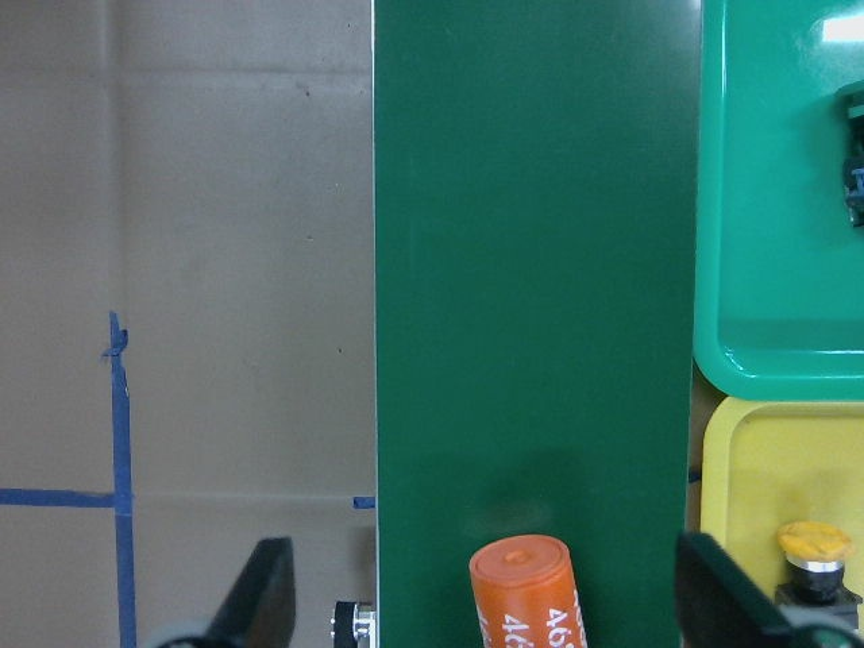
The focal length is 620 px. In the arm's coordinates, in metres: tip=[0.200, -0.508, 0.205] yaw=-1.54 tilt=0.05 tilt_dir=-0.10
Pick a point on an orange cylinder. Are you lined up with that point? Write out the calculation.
Orange cylinder: pixel (525, 594)
Going straight down, the gripper lands at: (459, 437)
Error right in the picture ~ 0.024 m
Error up in the picture ~ -0.056 m
Picture right, in the arm's axes = (cos(yaw), sin(yaw)) = (cos(-1.54), sin(-1.54)) = (0.031, -1.000)
Picture up, in the arm's axes = (-sin(yaw), cos(yaw)) = (1.000, 0.031)
Move = error right * picture right + error up * picture up = 0.024 * (0.031, -1.000) + (-0.056) * (1.000, 0.031) = (-0.055, -0.026) m
New position = tip + move = (0.200, -0.508) + (-0.055, -0.026) = (0.145, -0.534) m
Length of the move = sqrt((-0.055)**2 + (-0.026)**2) = 0.061 m
Lined up (within 0.02 m)? 0.061 >= 0.02, so no
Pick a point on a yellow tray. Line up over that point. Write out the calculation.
Yellow tray: pixel (756, 461)
Going straight down, the gripper lands at: (459, 437)
Error right in the picture ~ 0.176 m
Error up in the picture ~ -0.032 m
Picture right, in the arm's axes = (cos(yaw), sin(yaw)) = (cos(-1.54), sin(-1.54)) = (0.031, -1.000)
Picture up, in the arm's axes = (-sin(yaw), cos(yaw)) = (1.000, 0.031)
Move = error right * picture right + error up * picture up = 0.176 * (0.031, -1.000) + (-0.032) * (1.000, 0.031) = (-0.027, -0.177) m
New position = tip + move = (0.200, -0.508) + (-0.027, -0.177) = (0.173, -0.685) m
Length of the move = sqrt((-0.027)**2 + (-0.177)**2) = 0.179 m
Lined up before the move (within 0.02 m)? 0.179 >= 0.02, so no
